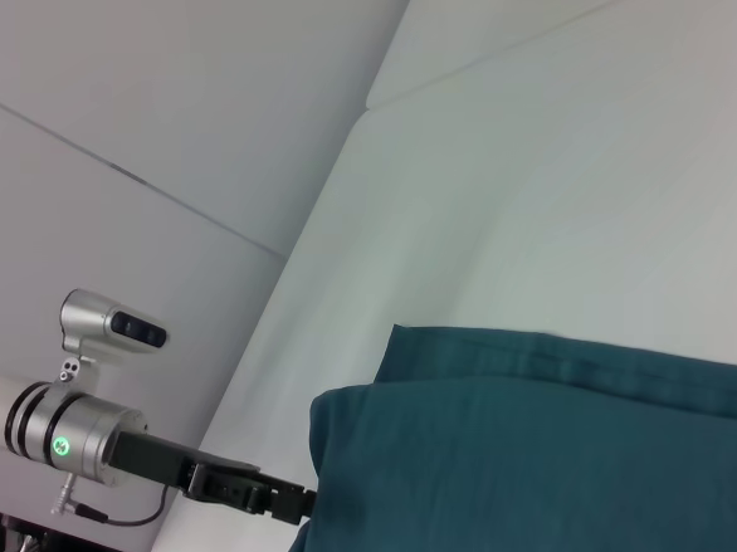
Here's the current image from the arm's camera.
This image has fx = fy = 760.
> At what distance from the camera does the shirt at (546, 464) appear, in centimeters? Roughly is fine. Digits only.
40
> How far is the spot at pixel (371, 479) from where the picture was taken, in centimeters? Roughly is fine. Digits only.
54
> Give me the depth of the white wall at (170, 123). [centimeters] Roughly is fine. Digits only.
105
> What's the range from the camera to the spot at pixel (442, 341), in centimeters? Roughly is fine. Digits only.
55
